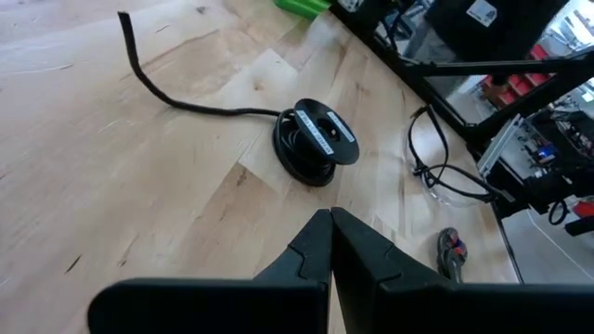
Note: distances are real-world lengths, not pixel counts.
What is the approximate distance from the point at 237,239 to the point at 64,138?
0.334 ft

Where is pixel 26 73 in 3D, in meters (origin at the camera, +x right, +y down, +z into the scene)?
(-0.140, -0.049, 0.153)

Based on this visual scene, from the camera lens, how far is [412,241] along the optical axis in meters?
0.296

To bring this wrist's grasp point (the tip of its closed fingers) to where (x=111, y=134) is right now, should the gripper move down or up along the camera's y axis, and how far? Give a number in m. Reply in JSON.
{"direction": "up", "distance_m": 0.039}

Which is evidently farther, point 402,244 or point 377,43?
point 377,43

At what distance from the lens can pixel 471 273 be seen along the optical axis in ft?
1.099

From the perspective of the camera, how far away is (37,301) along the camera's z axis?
0.359 feet

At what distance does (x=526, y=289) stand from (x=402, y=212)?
295mm

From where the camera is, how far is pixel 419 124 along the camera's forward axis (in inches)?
21.11

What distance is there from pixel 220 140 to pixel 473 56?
64.6 centimetres

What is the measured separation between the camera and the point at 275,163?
0.235 m

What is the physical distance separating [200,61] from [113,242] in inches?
6.59

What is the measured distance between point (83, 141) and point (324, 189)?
17.0 centimetres

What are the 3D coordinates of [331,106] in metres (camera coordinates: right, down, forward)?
(0.039, -0.075, 0.355)

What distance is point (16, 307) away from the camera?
0.106 metres

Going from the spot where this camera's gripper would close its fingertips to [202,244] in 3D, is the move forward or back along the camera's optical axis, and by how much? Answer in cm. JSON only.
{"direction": "forward", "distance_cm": 5.2}

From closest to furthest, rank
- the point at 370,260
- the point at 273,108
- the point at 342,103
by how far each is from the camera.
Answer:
the point at 370,260 → the point at 273,108 → the point at 342,103

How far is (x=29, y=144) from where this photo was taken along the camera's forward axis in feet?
0.447

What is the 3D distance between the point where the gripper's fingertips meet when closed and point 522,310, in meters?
0.077

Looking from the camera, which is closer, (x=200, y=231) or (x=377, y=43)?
(x=200, y=231)

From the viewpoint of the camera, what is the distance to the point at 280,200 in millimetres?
216

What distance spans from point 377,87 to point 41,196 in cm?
47.5

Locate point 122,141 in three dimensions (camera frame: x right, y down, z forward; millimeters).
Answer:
(-98, -16, 166)

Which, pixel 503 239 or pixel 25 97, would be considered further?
pixel 503 239

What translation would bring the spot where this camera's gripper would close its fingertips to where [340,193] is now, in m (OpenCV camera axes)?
(0.026, 0.002, 0.157)

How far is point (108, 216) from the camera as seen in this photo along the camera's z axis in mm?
140

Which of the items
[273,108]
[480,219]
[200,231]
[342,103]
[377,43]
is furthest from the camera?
[377,43]
